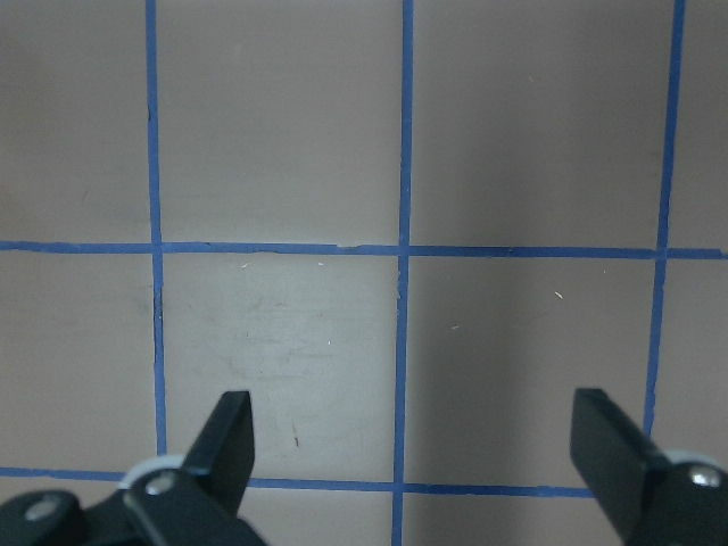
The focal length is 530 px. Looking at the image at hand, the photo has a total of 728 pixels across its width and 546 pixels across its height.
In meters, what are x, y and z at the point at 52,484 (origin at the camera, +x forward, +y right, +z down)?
(0.549, -0.332, 0.221)

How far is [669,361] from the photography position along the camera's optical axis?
509 mm

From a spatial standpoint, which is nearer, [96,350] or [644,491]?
[644,491]

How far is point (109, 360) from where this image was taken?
0.53 meters

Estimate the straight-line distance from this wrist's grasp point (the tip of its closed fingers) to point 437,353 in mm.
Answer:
365

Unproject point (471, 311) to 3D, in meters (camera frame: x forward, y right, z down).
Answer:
(0.512, 0.094, 0.038)

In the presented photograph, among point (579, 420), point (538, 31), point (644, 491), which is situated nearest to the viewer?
point (644, 491)

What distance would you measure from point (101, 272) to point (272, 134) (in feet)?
0.71

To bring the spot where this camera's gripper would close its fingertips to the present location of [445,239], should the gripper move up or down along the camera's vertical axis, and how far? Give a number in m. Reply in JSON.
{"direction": "up", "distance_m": 0.069}

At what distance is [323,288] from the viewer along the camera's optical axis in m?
0.52

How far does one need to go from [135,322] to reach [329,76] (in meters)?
0.30

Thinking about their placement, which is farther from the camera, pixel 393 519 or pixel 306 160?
pixel 393 519

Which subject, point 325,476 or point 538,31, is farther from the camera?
point 325,476

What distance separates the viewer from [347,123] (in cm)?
49.9

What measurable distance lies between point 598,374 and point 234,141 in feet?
1.36

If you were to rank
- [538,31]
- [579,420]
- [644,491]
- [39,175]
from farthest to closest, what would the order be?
1. [39,175]
2. [538,31]
3. [579,420]
4. [644,491]

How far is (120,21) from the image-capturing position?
49.7 cm

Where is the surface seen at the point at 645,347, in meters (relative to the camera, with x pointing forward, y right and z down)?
(0.509, 0.260, 0.073)

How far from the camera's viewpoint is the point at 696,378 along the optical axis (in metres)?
0.51

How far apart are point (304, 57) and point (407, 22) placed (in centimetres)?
10.0

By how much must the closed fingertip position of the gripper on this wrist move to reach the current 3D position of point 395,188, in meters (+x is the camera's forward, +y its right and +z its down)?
(0.344, 0.009, -0.117)

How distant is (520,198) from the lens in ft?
1.64

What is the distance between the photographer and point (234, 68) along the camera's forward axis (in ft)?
1.63

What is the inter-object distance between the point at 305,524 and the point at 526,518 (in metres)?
0.22

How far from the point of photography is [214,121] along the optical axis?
503 mm

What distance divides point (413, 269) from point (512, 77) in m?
0.20

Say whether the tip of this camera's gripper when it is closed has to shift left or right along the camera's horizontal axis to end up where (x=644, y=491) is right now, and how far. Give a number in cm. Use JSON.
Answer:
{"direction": "right", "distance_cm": 4.3}
